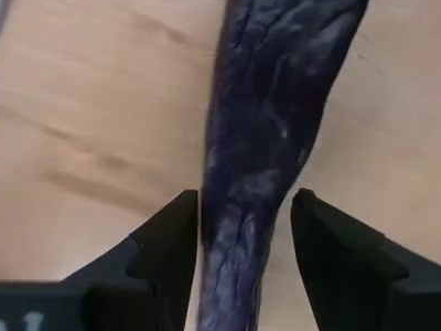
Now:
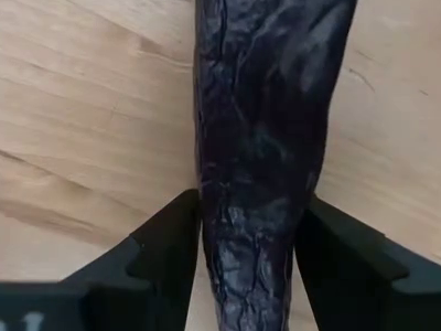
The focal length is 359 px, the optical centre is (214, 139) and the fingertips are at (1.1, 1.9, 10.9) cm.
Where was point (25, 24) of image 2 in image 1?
[71, 20]
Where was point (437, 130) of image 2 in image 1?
[437, 110]
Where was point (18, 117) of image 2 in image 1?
[67, 101]
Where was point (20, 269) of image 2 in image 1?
[67, 236]
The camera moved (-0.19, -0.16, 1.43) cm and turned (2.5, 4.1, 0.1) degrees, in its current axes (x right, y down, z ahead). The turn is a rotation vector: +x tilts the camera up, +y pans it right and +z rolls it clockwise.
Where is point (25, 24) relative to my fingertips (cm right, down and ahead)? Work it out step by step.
Match in image 1: (71, 20)
Lens distortion: small, but there's too little parallax to triangulate reliably
Depth by eye ≈ 9.7 cm
Right of the camera = (x - centre x) · depth / focal length = (25 - 214) · 9.7 / 359 = -5.1 cm
Down from the camera = (y - centre y) · depth / focal length = (24 - 139) · 9.7 / 359 = -3.1 cm
Offset = (right, down, depth) - fingertips = (-5.1, -3.1, 9.7) - (1.1, 1.9, 10.9) = (-6.2, -5.0, -1.2) cm
Between the fingers? no
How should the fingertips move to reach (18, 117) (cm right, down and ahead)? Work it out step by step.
Match in image 1: (67, 101)
Lens distortion: small
With the camera's turn undone = (67, 101) rotated by (-2.5, -4.1, -0.1) degrees = (37, 116)
Disparity in x = 37 - 18 = 19 px
Pixels from centre = 37 - 214 = -177 px
Depth = (focal length · move right - pixels from centre · move ahead) / disparity = (359 · (-0.19) - (-177) · 1.43) / 19 = (-68.21 - (-253.11)) / 19 = 184.9 / 19 = 9.7 cm
Right of the camera = (x - centre x) · depth / focal length = (18 - 214) · 9.7 / 359 = -5.3 cm
Down from the camera = (y - centre y) · depth / focal length = (117 - 139) · 9.7 / 359 = -0.6 cm
Offset = (right, down, depth) - fingertips = (-5.3, -0.6, 9.7) - (1.1, 1.9, 10.9) = (-6.4, -2.5, -1.2) cm
Between the fingers? no
